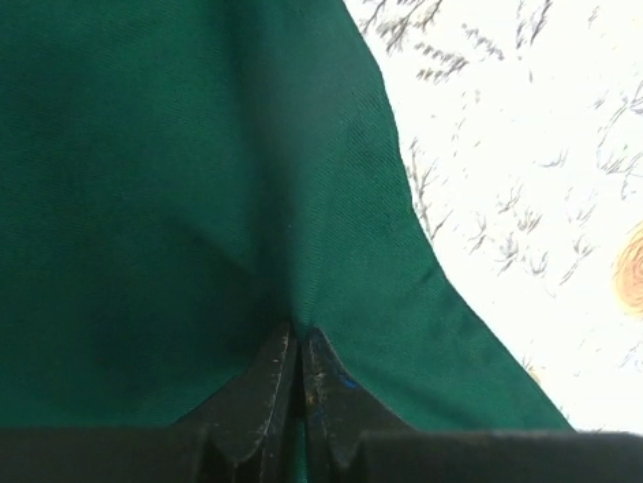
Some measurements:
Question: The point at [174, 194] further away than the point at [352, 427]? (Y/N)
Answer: Y.

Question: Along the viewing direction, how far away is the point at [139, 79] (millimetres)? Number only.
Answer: 123

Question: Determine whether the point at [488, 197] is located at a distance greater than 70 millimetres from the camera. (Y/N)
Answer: Y.

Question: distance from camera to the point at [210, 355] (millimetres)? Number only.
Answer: 142

